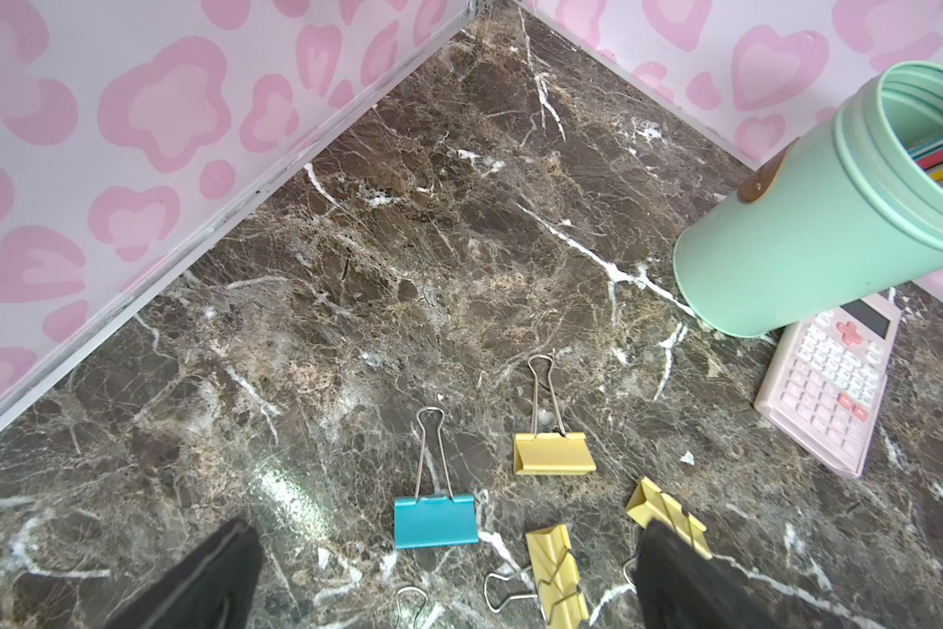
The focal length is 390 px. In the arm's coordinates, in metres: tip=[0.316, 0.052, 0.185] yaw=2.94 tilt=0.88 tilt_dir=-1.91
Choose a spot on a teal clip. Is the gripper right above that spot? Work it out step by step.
Teal clip: at (436, 521)
Spot straight below the gripper: (403, 511)
Gap right in the picture ≈ 0.019 m
Gap up in the picture ≈ -0.005 m
Picture right, in the arm's axes = (cos(yaw), sin(yaw)) = (cos(2.94), sin(2.94)) = (-0.980, 0.200)
Picture up, in the arm's axes = (-sin(yaw), cos(yaw)) = (-0.200, -0.980)
Move = gap right × picture right + gap up × picture up = 0.019 × (-0.980, 0.200) + (-0.005) × (-0.200, -0.980) = (-0.018, 0.009) m
New position = tip + move = (0.316, 0.052) + (-0.018, 0.009) = (0.298, 0.061) m
Length of the move = √((-0.018)² + 0.009²) = 0.02012 m
Lined up (within 0.02 m)? 0.02012 ≥ 0.02, so no
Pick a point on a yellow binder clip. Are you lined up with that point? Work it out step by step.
Yellow binder clip: at (545, 453)
Spot straight below the gripper: (403, 511)
Gap right in the picture ≈ 0.094 m
Gap up in the picture ≈ 0.033 m
Picture right, in the arm's axes = (cos(yaw), sin(yaw)) = (cos(2.94), sin(2.94)) = (-0.980, 0.200)
Picture up, in the arm's axes = (-sin(yaw), cos(yaw)) = (-0.200, -0.980)
Move = gap right × picture right + gap up × picture up = 0.094 × (-0.980, 0.200) + 0.033 × (-0.200, -0.980) = (-0.099, -0.014) m
New position = tip + move = (0.316, 0.052) + (-0.099, -0.014) = (0.217, 0.038) m
Length of the move = √((-0.099)² + (-0.014)²) = 0.100 m
Lined up (within 0.02 m)? 0.100 ≥ 0.02, so no
